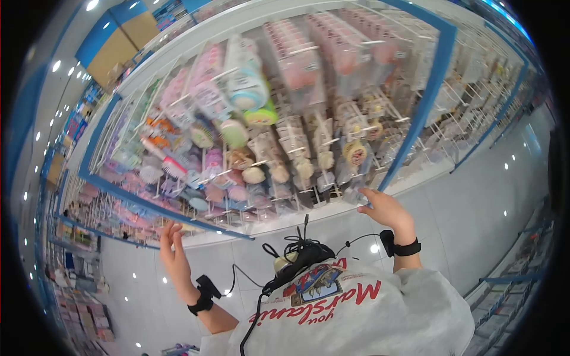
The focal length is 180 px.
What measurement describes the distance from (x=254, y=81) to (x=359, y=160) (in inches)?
18.97

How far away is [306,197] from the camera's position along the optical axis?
3.818 feet

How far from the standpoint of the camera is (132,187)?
0.625 metres

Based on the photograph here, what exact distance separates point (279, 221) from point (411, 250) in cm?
112.9

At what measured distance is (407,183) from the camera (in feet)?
3.771

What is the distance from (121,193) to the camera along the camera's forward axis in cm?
58.6

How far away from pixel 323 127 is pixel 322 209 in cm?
93.7

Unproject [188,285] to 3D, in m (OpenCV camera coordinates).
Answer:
(-0.202, 0.235, 0.286)

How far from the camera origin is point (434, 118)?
59.3cm

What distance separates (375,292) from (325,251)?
0.285m

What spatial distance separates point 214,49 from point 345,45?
34.4 cm

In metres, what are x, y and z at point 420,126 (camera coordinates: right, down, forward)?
(0.409, -0.137, 0.426)

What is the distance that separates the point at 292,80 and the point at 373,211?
339 millimetres

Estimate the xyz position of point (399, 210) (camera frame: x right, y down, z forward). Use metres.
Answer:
(0.243, 0.081, 0.324)

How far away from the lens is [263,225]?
4.439 feet

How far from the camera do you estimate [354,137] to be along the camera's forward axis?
1.779 feet

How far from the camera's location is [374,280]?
23.3 cm

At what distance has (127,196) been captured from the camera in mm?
596
